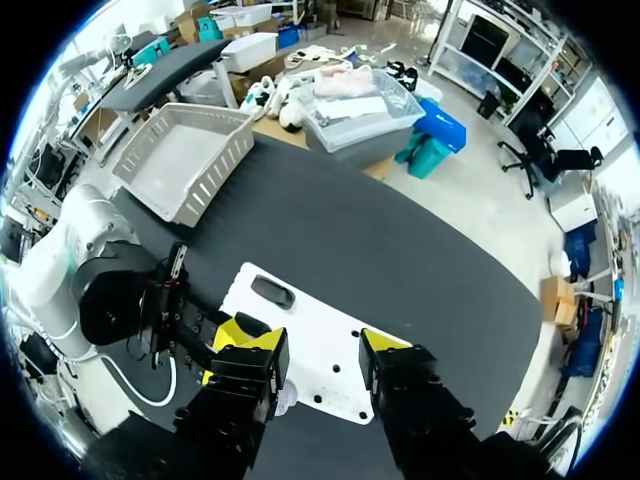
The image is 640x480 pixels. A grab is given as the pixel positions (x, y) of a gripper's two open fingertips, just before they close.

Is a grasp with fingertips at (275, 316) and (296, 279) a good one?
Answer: Yes

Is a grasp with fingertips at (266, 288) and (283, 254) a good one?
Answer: No

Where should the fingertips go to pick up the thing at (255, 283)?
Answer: [[267, 307], [282, 277]]

